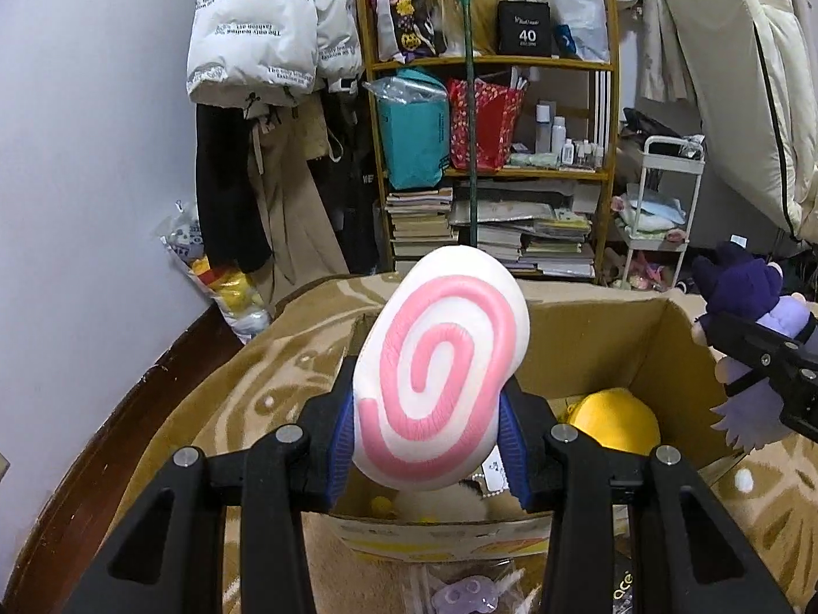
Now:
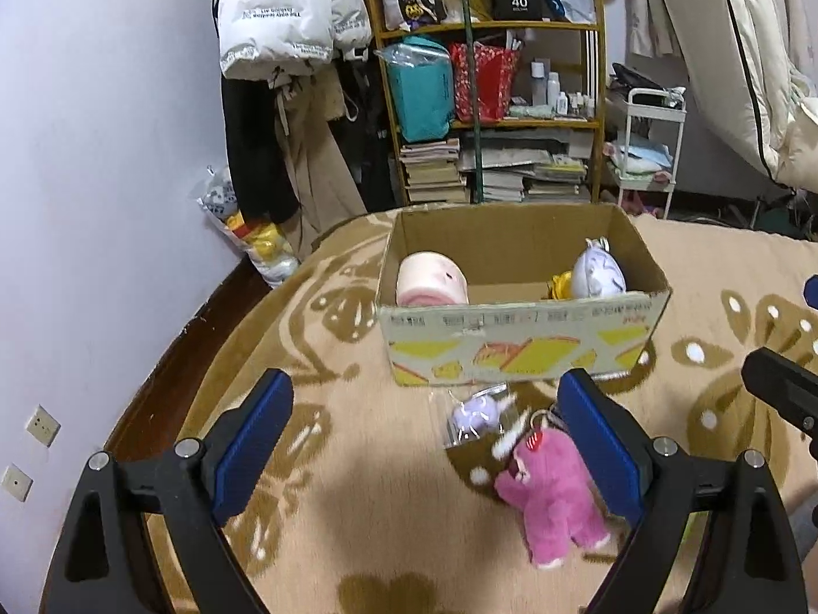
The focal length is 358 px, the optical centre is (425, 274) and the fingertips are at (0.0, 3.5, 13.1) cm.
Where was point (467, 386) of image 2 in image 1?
[458, 564]
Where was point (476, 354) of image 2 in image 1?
[477, 548]
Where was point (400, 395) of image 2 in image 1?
[364, 569]
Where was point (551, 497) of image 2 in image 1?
out of view
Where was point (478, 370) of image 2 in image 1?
[476, 556]
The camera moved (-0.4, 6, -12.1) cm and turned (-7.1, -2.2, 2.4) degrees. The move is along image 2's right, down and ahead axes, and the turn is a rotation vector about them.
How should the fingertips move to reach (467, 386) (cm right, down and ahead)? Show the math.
Same point in image 1: (458, 564)
Lens distortion: too large to triangulate
Depth by eye ≈ 32.6 cm
Right of the camera ≈ 3.9 cm
Down from the camera ≈ 10.7 cm
Offset = (right, down, depth) − fingertips = (3.9, 10.7, 32.6) − (0.0, 3.5, 13.1) = (3.9, 7.2, 19.5) cm
Between the fingers? no
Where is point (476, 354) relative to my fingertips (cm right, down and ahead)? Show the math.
Same point in image 1: (477, 548)
Lens distortion: too large to triangulate
Depth by eye ≈ 29.2 cm
Right of the camera ≈ 4.2 cm
Down from the camera ≈ 6.7 cm
Offset = (right, down, depth) − fingertips = (4.2, 6.7, 29.2) − (0.0, 3.5, 13.1) = (4.2, 3.2, 16.1) cm
Between the fingers? no
